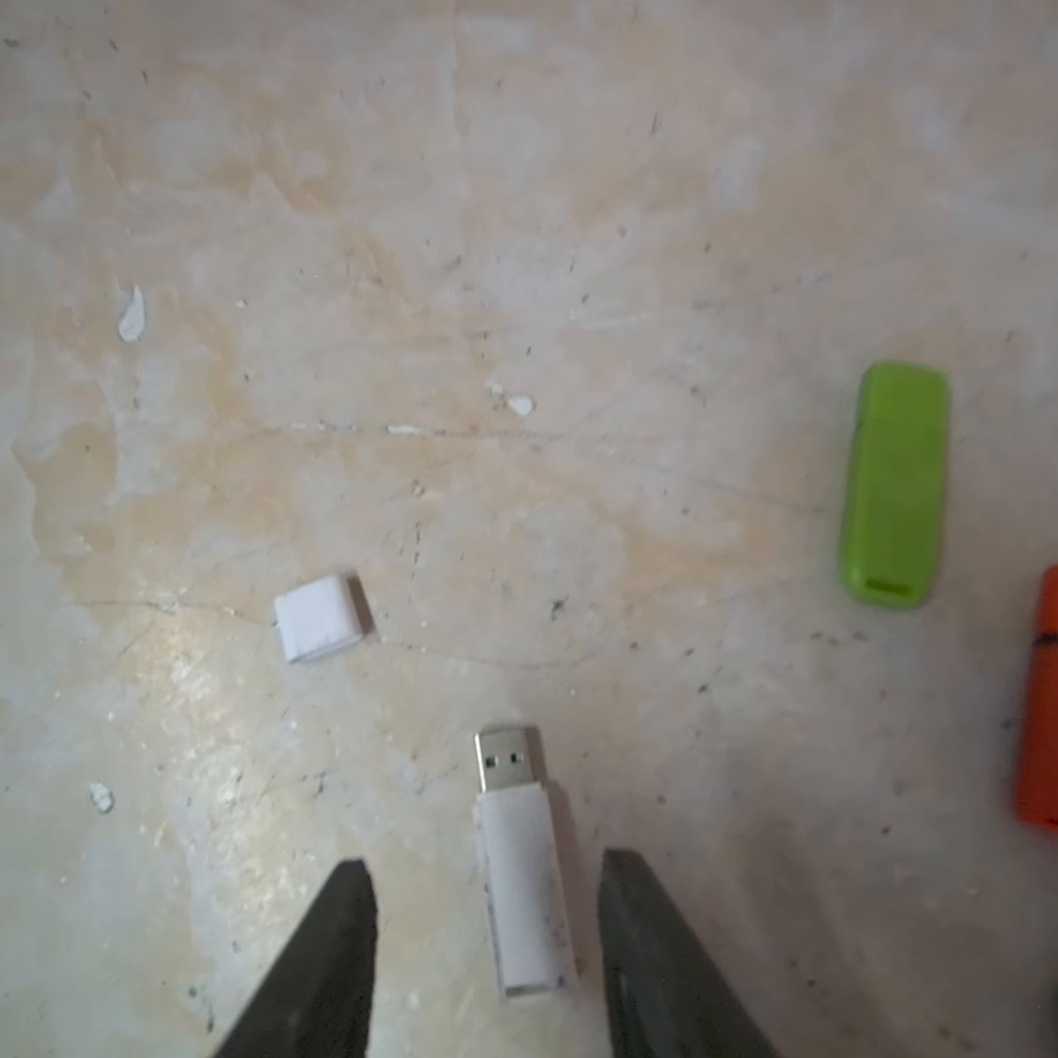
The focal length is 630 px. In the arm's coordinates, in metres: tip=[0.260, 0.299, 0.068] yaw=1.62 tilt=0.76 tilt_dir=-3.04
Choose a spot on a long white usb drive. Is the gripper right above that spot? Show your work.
Long white usb drive: pixel (527, 908)
Spot straight below the gripper: (495, 859)
Gap right in the image ≈ 0.007 m
Gap up in the image ≈ -0.009 m
Image right, in the arm's axes = (cos(yaw), sin(yaw)) = (cos(1.62), sin(1.62)) = (-0.049, 0.999)
Image up, in the arm's axes = (-sin(yaw), cos(yaw)) = (-0.999, -0.049)
Move = gap right × image right + gap up × image up = 0.007 × (-0.049, 0.999) + (-0.009) × (-0.999, -0.049) = (0.009, 0.007) m
New position = tip + move = (0.260, 0.299) + (0.009, 0.007) = (0.269, 0.306) m
Distance to move = √(0.009² + 0.007²) = 0.011 m
Lined up (within 0.02 m)? 0.011 < 0.02, so yes
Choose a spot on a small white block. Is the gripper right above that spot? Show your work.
Small white block: pixel (316, 613)
Spot straight below the gripper: (495, 859)
Gap right in the image ≈ -0.044 m
Gap up in the image ≈ 0.052 m
Image right, in the arm's axes = (cos(yaw), sin(yaw)) = (cos(1.62), sin(1.62)) = (-0.049, 0.999)
Image up, in the arm's axes = (-sin(yaw), cos(yaw)) = (-0.999, -0.049)
Move = gap right × image right + gap up × image up = -0.044 × (-0.049, 0.999) + 0.052 × (-0.999, -0.049) = (-0.050, -0.047) m
New position = tip + move = (0.260, 0.299) + (-0.050, -0.047) = (0.210, 0.252) m
Distance to move = √((-0.050)² + (-0.047)²) = 0.069 m
Lined up (within 0.02 m)? 0.069 ≥ 0.02, so no
